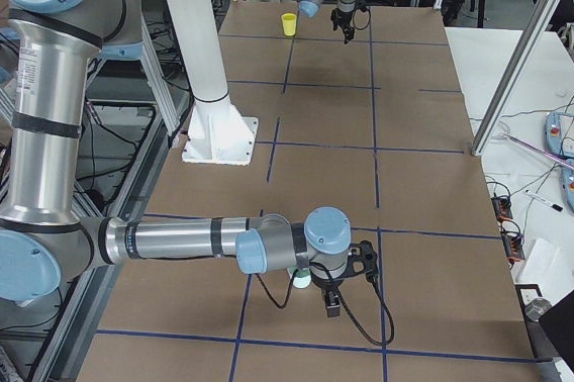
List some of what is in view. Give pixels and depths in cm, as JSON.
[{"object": "small metal cup", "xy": [536, 308], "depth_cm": 108.8}, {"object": "aluminium frame post", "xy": [510, 86], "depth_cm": 118.3}]
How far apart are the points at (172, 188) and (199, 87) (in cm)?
36.2
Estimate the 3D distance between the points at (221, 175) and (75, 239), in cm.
80.4
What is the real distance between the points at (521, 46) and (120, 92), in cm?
305.1
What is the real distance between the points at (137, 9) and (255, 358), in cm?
81.9
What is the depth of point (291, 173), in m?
1.391
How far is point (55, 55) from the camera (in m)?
0.533
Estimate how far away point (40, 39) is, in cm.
52.1
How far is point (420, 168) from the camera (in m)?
1.406
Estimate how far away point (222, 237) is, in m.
0.729
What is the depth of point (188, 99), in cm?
133.5
